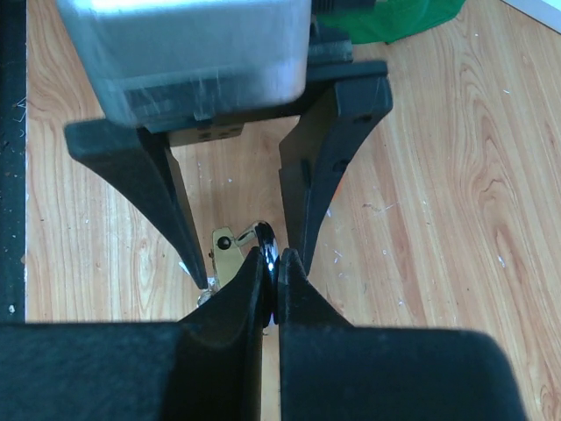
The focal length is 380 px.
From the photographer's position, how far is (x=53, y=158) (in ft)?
0.884

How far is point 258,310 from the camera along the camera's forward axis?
8.5 cm

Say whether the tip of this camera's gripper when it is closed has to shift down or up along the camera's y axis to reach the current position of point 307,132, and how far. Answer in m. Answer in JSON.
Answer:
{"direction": "up", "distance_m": 0.052}

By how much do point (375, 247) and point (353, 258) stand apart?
20 mm

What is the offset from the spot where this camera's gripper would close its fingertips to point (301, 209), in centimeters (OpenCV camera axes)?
(1.2, -1.9, 3.8)

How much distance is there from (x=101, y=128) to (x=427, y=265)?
0.257 m

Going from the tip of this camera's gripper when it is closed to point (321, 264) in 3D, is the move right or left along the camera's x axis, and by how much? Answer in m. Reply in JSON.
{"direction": "right", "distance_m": 0.032}

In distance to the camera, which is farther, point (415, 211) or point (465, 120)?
point (465, 120)

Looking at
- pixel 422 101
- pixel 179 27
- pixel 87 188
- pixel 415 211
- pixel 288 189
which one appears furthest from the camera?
pixel 422 101

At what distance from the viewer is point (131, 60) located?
0.073 m

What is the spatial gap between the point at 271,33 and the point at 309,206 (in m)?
0.116

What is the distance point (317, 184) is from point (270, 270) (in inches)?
2.48

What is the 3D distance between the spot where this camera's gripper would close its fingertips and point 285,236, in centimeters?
13.2

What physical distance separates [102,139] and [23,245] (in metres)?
0.195

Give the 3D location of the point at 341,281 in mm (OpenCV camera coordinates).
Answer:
(46, 53, 280)

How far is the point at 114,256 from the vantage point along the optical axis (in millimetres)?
260

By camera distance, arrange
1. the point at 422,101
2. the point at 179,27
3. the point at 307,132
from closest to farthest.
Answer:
the point at 179,27, the point at 307,132, the point at 422,101

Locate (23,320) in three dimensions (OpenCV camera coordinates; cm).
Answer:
(-16.6, 7.1, 24.6)

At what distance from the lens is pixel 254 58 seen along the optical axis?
7.3 centimetres

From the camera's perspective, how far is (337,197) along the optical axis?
0.296 metres

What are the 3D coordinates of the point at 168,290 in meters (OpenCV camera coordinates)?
(-0.076, 0.055, 0.260)

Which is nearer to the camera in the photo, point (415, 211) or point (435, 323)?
point (435, 323)

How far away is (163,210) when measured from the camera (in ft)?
0.519

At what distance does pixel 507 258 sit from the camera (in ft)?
1.007

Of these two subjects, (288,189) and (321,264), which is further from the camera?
(321,264)

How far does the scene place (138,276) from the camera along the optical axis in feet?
0.851

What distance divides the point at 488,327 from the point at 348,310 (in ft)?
0.380
